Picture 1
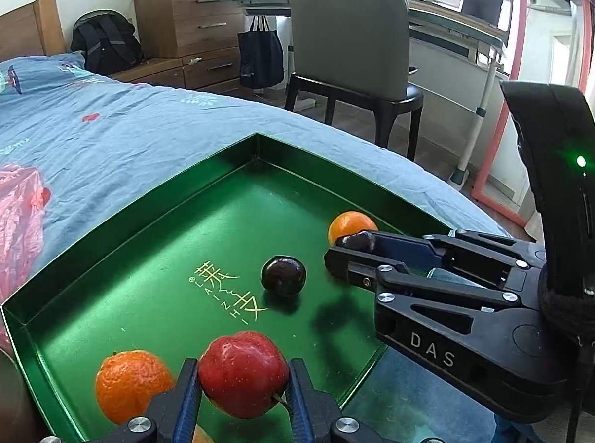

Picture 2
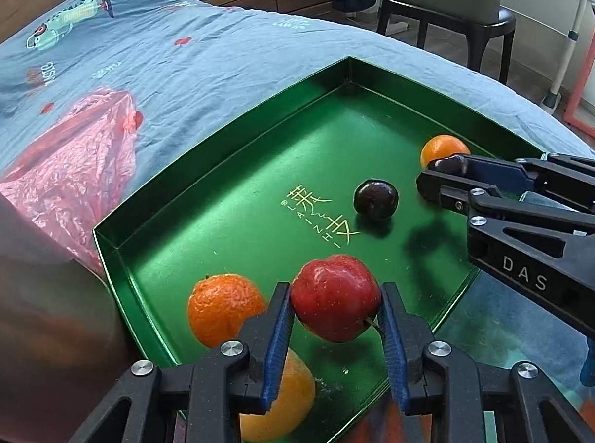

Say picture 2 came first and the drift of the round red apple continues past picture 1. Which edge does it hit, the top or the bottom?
the bottom

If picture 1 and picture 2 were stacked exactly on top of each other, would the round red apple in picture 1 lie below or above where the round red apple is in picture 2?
below

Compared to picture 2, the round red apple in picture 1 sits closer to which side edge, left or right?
left

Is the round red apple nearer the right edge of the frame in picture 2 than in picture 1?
yes

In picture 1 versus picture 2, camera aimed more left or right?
right

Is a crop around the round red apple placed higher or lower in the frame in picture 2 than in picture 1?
higher

